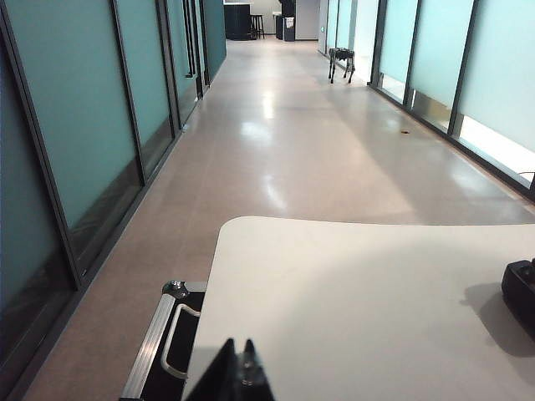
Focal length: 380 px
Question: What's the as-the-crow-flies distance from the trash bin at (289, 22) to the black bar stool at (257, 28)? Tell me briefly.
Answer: I get 59.5cm.

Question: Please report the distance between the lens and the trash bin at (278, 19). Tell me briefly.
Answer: About 692.0cm from the camera.

